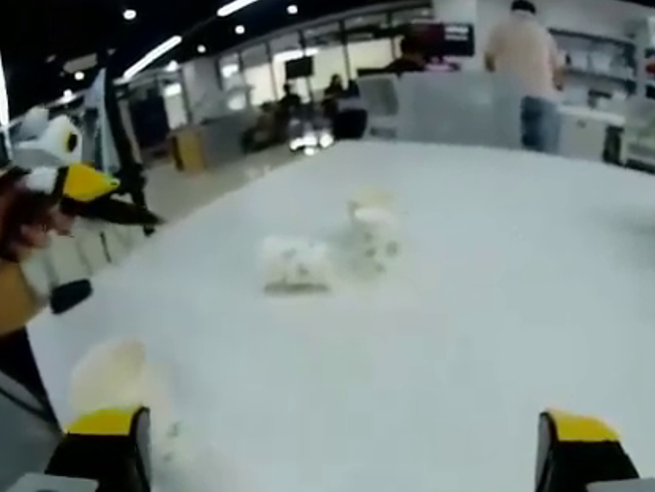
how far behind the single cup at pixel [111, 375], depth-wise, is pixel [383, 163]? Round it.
about 0.7 meters
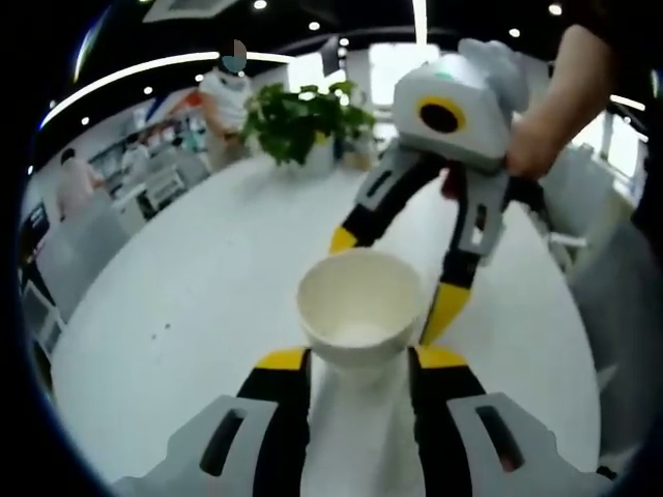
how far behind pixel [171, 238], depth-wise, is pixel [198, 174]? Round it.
about 1.3 meters
